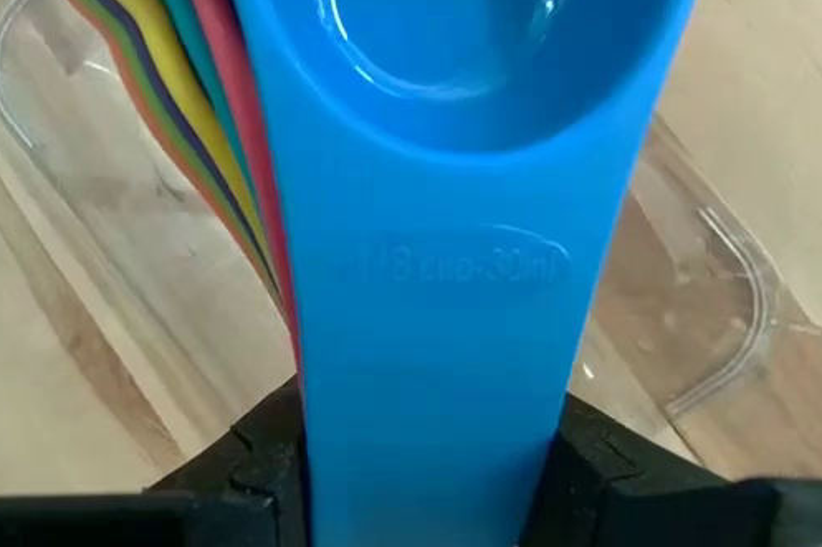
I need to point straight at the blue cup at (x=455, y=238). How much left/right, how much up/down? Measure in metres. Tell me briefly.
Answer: Roughly 0.001m to the right and 0.040m up.
